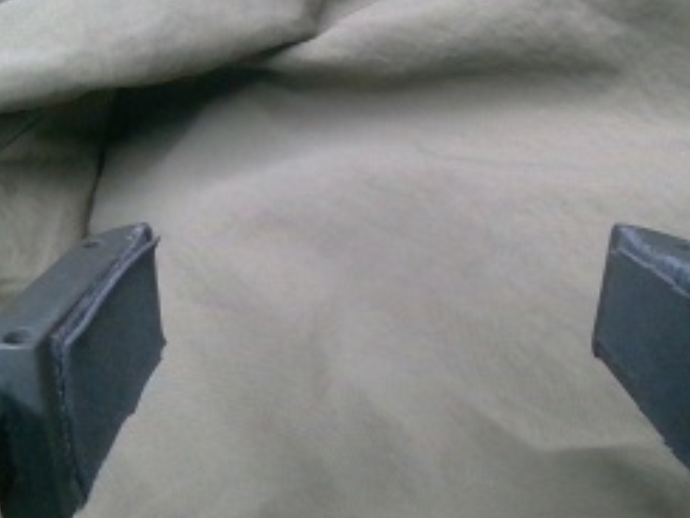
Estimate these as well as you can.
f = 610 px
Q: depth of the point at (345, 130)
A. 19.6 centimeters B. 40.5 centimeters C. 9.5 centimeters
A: A
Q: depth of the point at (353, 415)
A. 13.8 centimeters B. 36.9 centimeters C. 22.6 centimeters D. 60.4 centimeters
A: A
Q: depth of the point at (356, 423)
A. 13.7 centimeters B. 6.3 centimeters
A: A
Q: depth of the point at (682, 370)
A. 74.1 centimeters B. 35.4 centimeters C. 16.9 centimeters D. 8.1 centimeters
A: D
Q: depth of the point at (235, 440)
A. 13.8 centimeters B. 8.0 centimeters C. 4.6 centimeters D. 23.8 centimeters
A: A
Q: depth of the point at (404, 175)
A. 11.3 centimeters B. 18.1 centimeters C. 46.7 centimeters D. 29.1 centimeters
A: B
